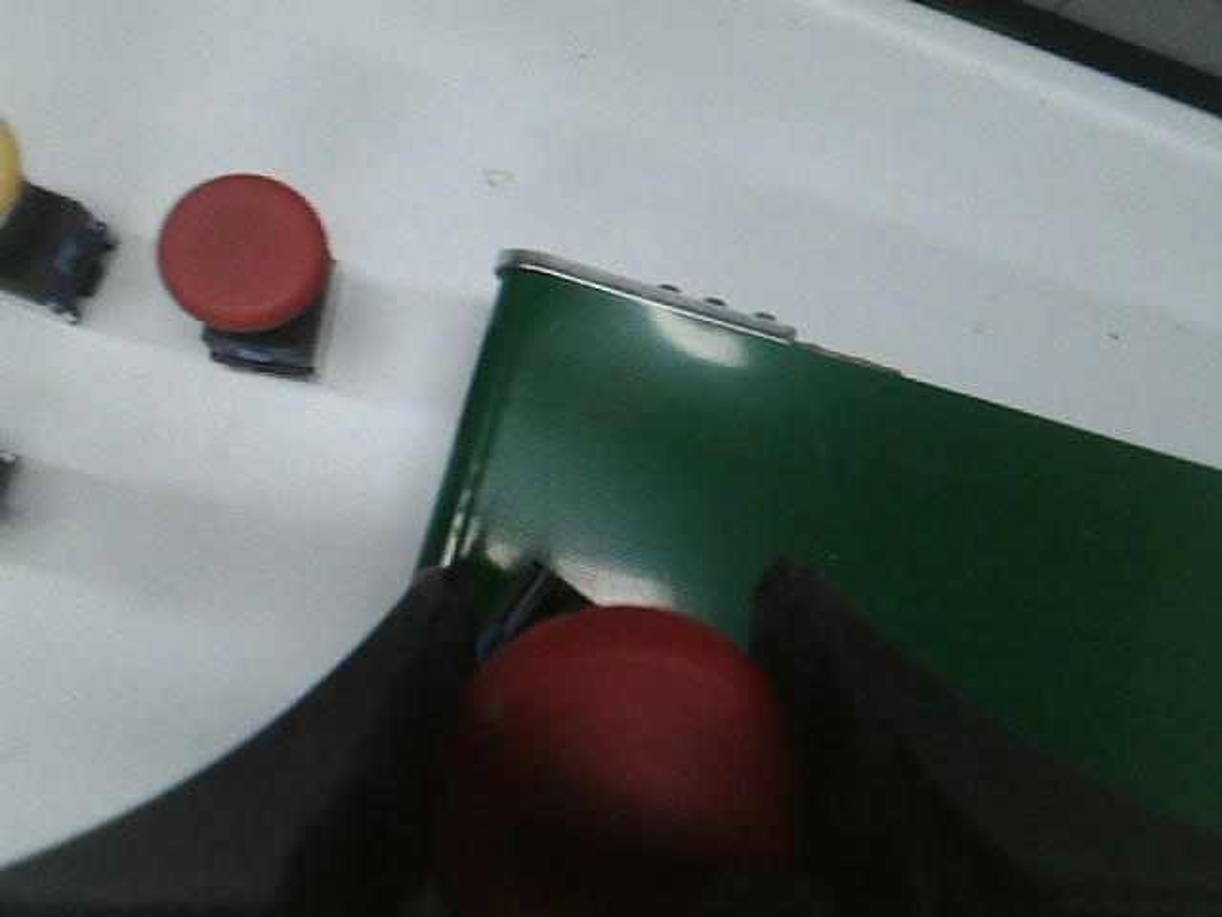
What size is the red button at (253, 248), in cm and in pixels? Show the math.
Real size: about 3.8 cm
Edge pixels: (171, 290), (318, 216)
Size in pixels = sqrt((318 - 171)^2 + (290 - 216)^2) = 165 px
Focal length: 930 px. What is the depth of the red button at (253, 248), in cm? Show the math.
Depth = focal length * real size / size in pixels = 930 * 3.8 / 165 = 21.4 cm
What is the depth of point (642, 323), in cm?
24.3
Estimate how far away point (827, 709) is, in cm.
9.9
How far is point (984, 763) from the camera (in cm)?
7.7
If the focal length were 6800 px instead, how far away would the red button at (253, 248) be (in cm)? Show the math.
Depth = focal length * real size / size in pixels = 6800 * 3.8 / 165 = 156.6 cm
